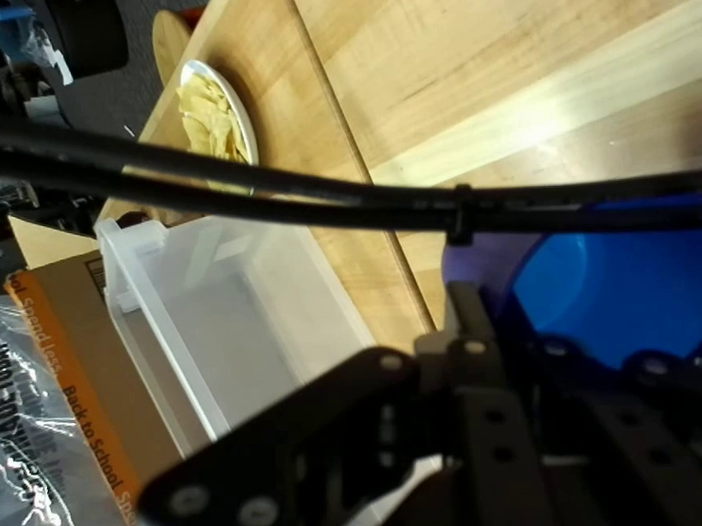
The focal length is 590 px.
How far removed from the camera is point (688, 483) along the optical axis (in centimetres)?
7.8

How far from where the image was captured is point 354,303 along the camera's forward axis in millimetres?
515

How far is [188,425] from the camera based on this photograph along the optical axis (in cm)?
65.4

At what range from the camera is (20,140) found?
4.27 inches

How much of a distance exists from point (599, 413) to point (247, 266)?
563mm

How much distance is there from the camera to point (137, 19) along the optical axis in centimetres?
368.9

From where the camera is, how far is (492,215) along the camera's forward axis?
139mm

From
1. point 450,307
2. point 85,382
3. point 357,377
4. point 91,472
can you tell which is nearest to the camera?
point 357,377

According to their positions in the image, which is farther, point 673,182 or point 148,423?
point 148,423

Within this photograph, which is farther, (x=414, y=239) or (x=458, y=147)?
(x=414, y=239)

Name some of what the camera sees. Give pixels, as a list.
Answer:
- cup (649, 282)

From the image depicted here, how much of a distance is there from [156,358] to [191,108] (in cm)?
28.2

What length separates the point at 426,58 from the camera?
322 millimetres

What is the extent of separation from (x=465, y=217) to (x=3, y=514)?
2.392 ft

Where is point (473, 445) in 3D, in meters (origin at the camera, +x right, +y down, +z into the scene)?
(0.019, 0.027, 0.087)

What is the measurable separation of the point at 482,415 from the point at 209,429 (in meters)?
0.36

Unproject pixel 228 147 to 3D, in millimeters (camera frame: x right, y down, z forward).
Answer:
(-112, -106, 540)

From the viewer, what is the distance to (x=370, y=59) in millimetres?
362
